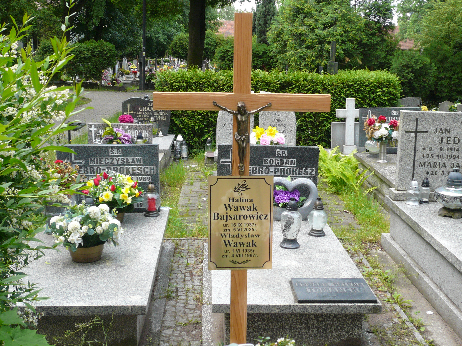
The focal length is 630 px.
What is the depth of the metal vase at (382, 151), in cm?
655.1
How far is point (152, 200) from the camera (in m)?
4.602
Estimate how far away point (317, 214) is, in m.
4.236
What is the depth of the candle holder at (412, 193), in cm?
484.3
